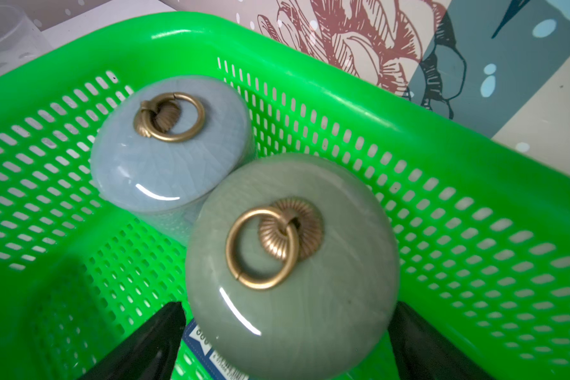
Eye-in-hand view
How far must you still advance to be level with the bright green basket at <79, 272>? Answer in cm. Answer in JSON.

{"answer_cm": 5.4}

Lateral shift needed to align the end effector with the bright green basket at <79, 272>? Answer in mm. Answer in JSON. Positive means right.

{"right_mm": -154}

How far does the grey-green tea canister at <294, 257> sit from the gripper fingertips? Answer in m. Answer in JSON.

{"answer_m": 0.047}

